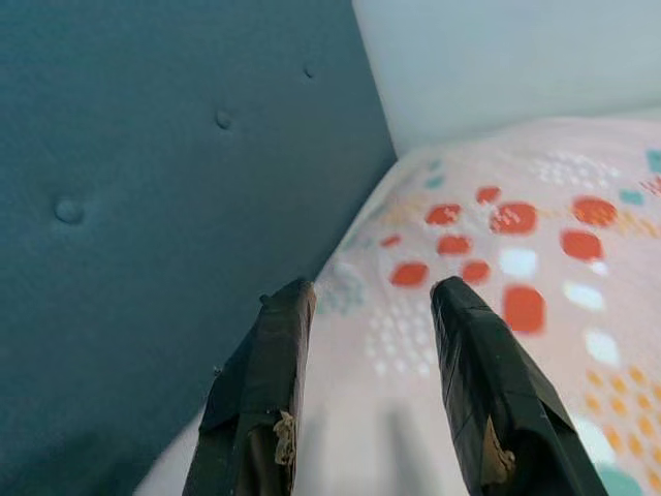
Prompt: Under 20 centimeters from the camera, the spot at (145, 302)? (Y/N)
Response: N

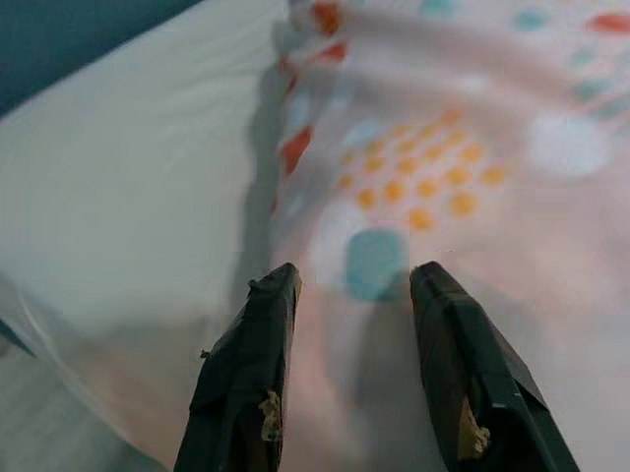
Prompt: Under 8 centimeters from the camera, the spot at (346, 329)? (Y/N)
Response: N

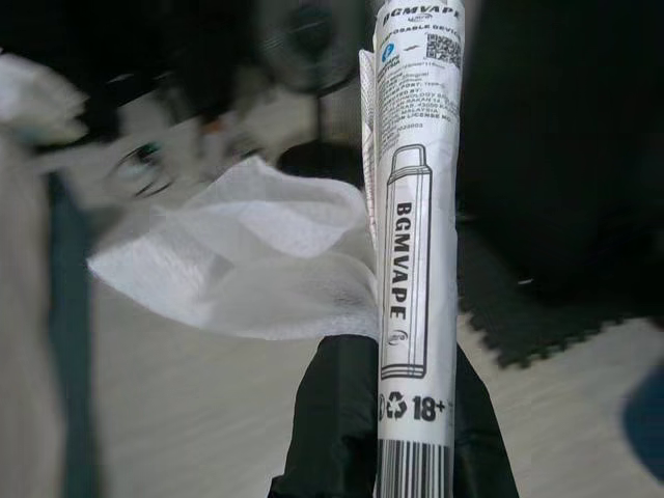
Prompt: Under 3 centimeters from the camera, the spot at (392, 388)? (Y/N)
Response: N

